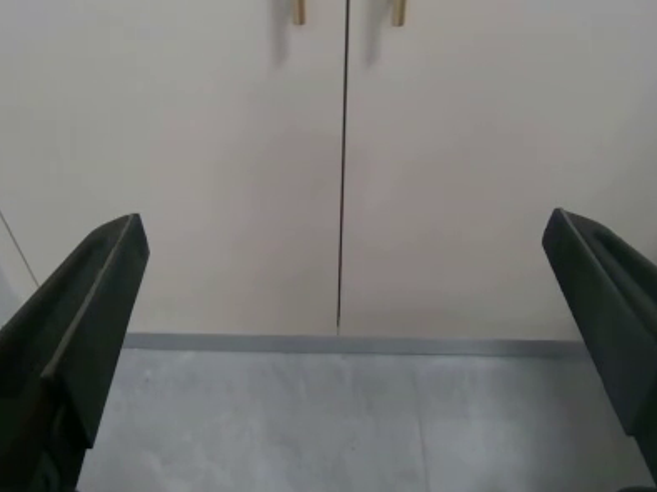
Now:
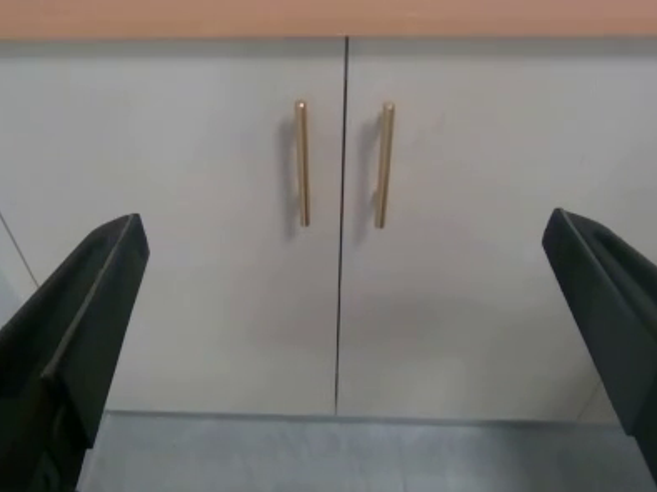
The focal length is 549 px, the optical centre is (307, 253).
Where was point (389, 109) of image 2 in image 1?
out of view
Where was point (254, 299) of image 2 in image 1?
[237, 160]
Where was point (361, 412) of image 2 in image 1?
[368, 332]
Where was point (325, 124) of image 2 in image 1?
out of view
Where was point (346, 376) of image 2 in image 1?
[351, 278]
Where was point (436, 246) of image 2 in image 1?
[469, 68]
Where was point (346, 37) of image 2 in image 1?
out of view
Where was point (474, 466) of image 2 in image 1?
[502, 402]
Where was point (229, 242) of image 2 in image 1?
[202, 67]
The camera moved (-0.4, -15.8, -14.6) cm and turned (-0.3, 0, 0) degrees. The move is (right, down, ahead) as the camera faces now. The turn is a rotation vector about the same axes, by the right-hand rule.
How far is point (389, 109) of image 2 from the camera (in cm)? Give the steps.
Match in image 1: out of view, so can't triangulate
Depth by eye ≈ 48.6 cm
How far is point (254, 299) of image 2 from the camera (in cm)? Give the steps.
Match in image 1: (237, 160)
Lens distortion: small
Without the rotation = (237, 160) rotated by (0.3, 0, 0) degrees = (237, 157)
Shift in y = 157 - 299 = -142 px
Pixels from centre = 157 - 253 = -96 px
Depth = (focal length × move down - pixels from centre × move ahead) / shift = (549 × (-15.8) - (-96) × (-14.6)) / (-142) = (-8674.2 - 1401.6) / (-142) = -10075.8 / (-142) = 71.0 cm
